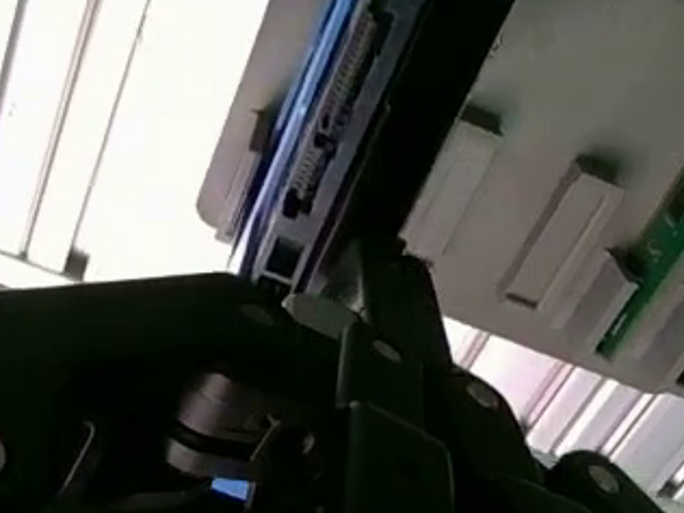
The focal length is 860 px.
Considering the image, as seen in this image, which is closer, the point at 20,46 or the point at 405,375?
the point at 405,375

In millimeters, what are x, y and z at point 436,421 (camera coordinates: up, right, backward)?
(-23, 13, -119)

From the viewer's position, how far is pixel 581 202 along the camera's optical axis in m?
0.306

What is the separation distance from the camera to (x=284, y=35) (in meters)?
0.291

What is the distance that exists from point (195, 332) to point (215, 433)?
0.55 inches

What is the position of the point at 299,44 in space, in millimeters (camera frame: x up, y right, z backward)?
(69, -14, -291)

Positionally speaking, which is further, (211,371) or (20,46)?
(20,46)

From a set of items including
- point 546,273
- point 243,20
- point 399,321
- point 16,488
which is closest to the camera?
point 16,488

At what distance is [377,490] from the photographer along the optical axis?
0.086m

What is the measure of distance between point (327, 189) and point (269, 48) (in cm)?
15.0

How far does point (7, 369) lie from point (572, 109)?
25.0cm

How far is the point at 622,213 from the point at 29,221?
0.221 m

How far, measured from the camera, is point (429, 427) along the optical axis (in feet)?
0.391

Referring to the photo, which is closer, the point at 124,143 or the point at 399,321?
the point at 399,321

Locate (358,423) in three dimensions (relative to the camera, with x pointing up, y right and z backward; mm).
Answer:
(-19, 2, -97)

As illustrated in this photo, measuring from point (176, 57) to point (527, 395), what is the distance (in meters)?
0.194

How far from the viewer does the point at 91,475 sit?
0.098m

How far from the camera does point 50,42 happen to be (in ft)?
0.976

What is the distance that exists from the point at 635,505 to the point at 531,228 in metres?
0.207

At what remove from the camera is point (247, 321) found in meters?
0.113

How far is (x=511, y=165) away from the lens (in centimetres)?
30.8

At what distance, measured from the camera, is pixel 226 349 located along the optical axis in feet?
0.348

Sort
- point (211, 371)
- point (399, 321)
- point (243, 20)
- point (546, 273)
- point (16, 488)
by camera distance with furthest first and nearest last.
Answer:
point (546, 273)
point (243, 20)
point (399, 321)
point (211, 371)
point (16, 488)
